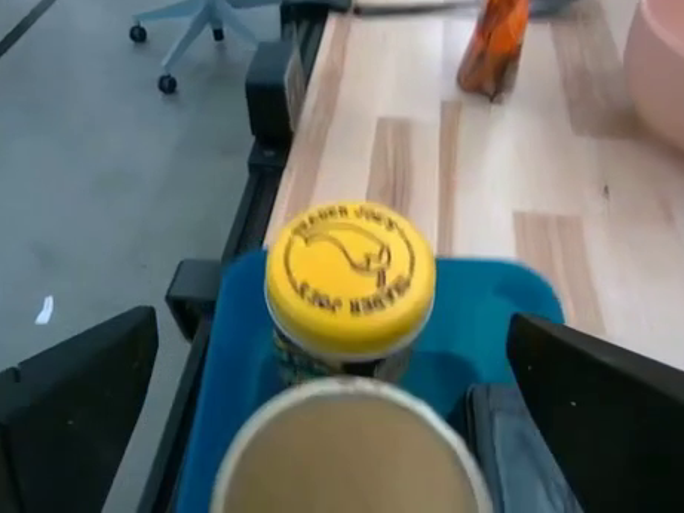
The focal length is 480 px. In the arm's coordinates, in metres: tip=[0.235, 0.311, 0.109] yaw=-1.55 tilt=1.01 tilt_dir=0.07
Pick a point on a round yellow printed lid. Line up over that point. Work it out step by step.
Round yellow printed lid: pixel (352, 276)
Spot straight below the gripper: (338, 371)
Offset right in the image ≈ 0.005 m
Offset up in the image ≈ 0.023 m
Image right, in the arm's axes = (cos(yaw), sin(yaw)) = (cos(-1.55), sin(-1.55)) = (0.021, -1.000)
Image up, in the arm's axes = (-sin(yaw), cos(yaw)) = (1.000, 0.021)
Move = offset right × image right + offset up × image up = 0.005 × (0.021, -1.000) + 0.023 × (1.000, 0.021) = (0.023, -0.005) m
Target = tip + move = (0.235, 0.311) + (0.023, -0.005) = (0.258, 0.306) m
Distance to move = √(0.023² + (-0.005)²) = 0.024 m
Lined up before moving (within 0.02 m)? 0.024 ≥ 0.02, so no
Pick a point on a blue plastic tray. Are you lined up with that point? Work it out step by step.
Blue plastic tray: pixel (478, 313)
Spot straight below the gripper: (338, 371)
Offset right in the image ≈ 0.060 m
Offset up in the image ≈ 0.046 m
Image right, in the arm's axes = (cos(yaw), sin(yaw)) = (cos(-1.55), sin(-1.55)) = (0.021, -1.000)
Image up, in the arm's axes = (-sin(yaw), cos(yaw)) = (1.000, 0.021)
Move = offset right × image right + offset up × image up = 0.060 × (0.021, -1.000) + 0.046 × (1.000, 0.021) = (0.047, -0.059) m
Target = tip + move = (0.235, 0.311) + (0.047, -0.059) = (0.282, 0.252) m
Distance to move = √(0.047² + (-0.059)²) = 0.075 m
Lined up (within 0.02 m)? 0.075 ≥ 0.02, so no
